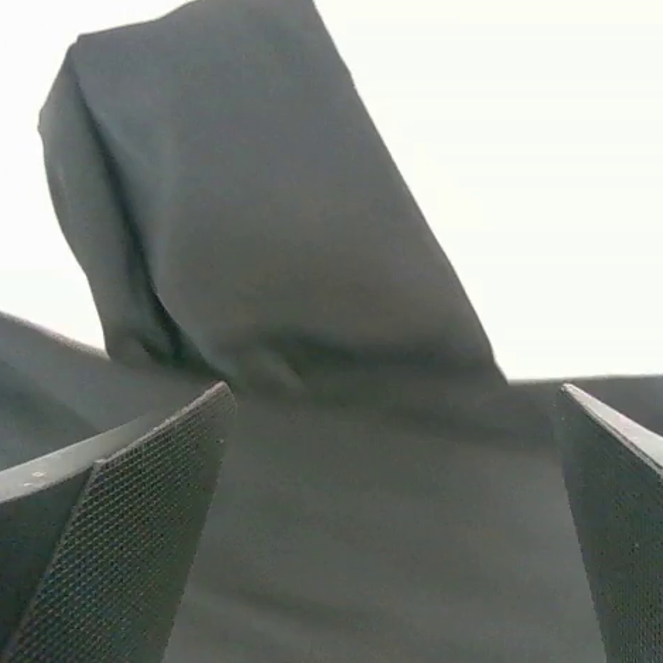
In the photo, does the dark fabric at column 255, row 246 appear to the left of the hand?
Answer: Yes
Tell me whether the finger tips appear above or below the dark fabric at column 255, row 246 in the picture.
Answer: Below
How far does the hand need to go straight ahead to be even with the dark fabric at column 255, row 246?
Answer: 8.6 centimetres
